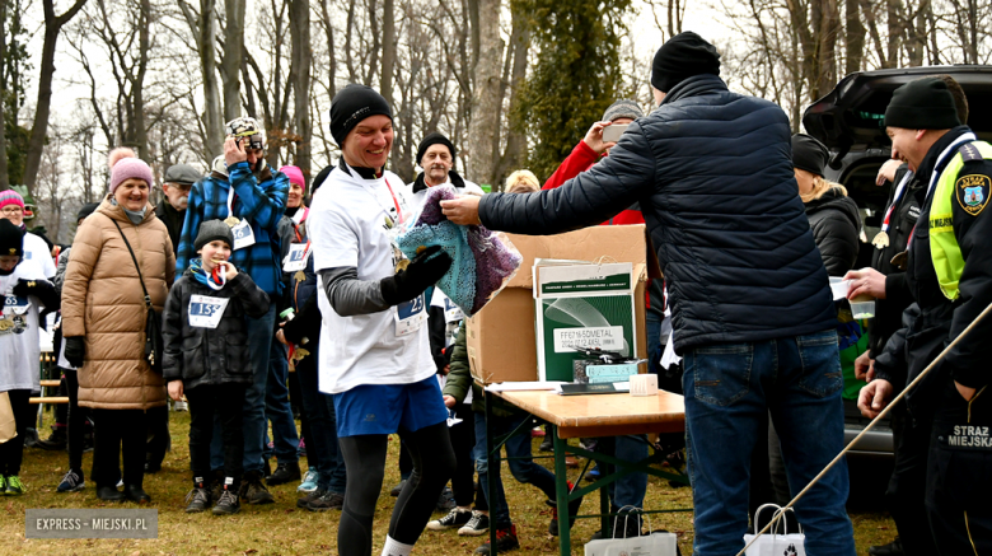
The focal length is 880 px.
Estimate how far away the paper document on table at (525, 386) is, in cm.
392.0
